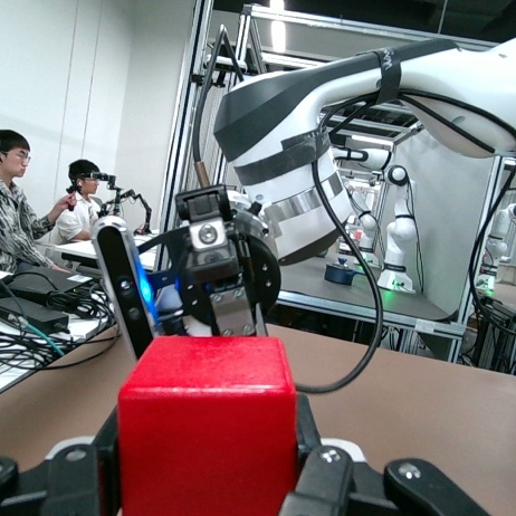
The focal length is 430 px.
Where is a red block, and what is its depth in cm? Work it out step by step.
Location: (209, 404)
Edges: (118, 426), (295, 426)
Size in pixels = 295 - 118 = 177 px
Real size ≈ 4.9 cm
Depth = focal length × real size / size in pixels = 430 × 4.9 / 177 = 11.9 cm
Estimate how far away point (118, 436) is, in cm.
12.0
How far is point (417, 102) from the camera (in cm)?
43.0
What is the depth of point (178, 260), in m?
0.298
